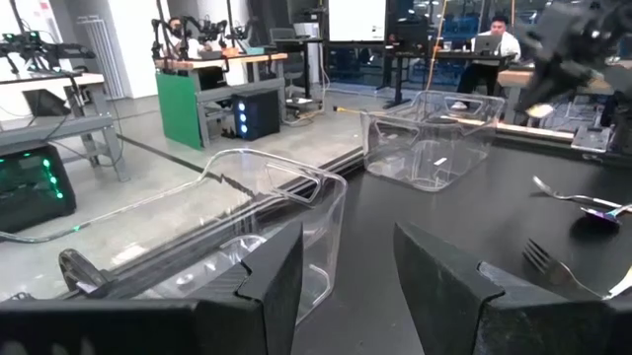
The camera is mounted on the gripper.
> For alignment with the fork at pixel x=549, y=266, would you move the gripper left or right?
right
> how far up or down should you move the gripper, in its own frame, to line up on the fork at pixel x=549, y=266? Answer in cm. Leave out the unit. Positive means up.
-13.5
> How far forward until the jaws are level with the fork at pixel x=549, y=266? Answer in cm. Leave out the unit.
17.5
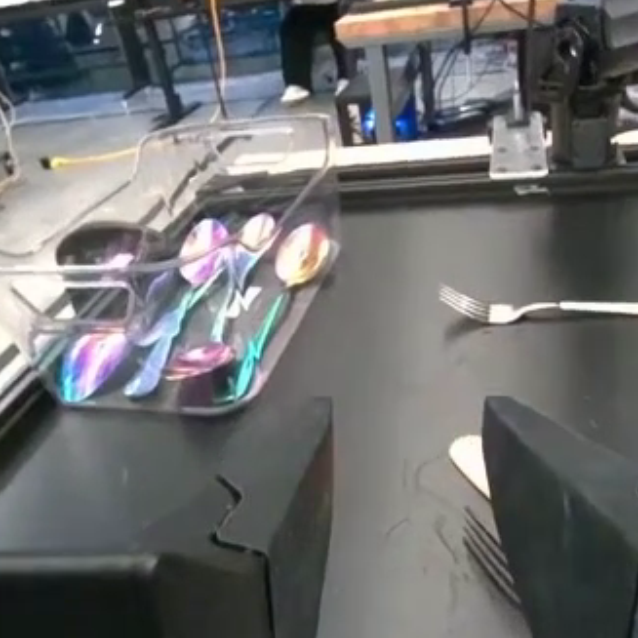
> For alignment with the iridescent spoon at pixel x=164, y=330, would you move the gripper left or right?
left
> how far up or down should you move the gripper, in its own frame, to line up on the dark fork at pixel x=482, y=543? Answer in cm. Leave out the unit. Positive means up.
-12.7
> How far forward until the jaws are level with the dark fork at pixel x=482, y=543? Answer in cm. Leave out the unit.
12.3
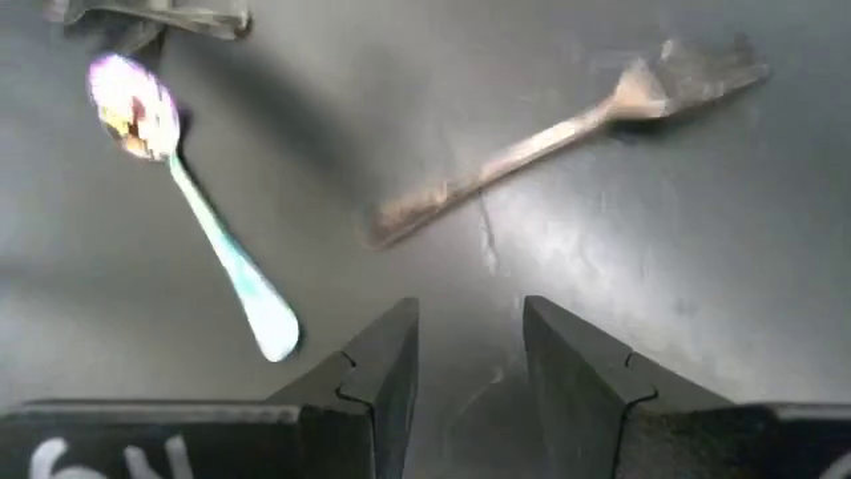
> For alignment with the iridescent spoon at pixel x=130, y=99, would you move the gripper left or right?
left
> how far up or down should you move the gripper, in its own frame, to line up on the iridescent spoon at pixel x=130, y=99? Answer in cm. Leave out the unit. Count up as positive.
+4.6
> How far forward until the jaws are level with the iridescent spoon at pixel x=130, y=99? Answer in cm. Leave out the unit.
14.1
